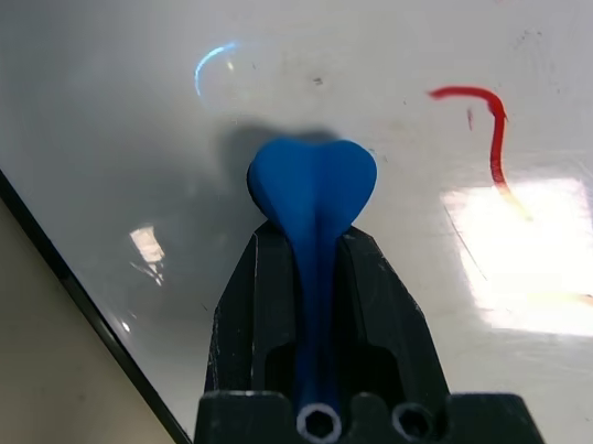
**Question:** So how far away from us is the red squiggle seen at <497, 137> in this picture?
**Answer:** Close to 12.1cm.

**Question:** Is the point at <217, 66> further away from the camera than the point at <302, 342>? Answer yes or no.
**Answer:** Yes

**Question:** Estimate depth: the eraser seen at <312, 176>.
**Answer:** Around 10.8cm.

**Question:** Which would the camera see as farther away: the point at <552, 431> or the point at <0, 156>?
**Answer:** The point at <552, 431> is the more distant one.

